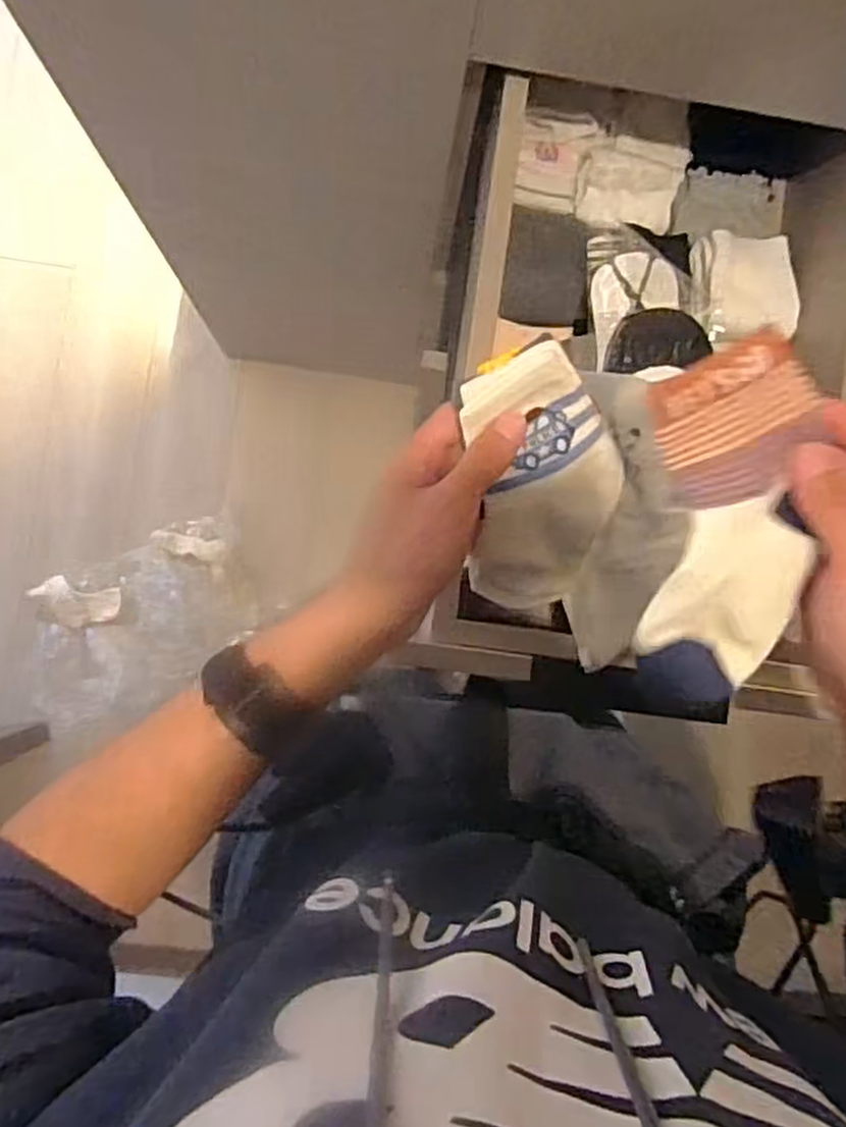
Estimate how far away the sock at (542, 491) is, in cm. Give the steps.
Opposite edges: (537, 342), (552, 604)
Actual size ~ 14.7 cm
Size in pixels = sqrt((552 - 537)**2 + (604 - 342)**2) = 262 px
Focal length ~ 780 px
Distance from the camera = focal length * actual size / size in pixels = 780 * 14.7 / 262 = 43.8 cm
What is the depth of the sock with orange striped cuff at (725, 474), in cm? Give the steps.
Opposite edges: (749, 336), (730, 693)
Actual size ~ 15.8 cm
Size in pixels = sqrt((749 - 730)**2 + (693 - 336)**2) = 358 px
Distance from the camera = focal length * actual size / size in pixels = 780 * 15.8 / 358 = 34.4 cm
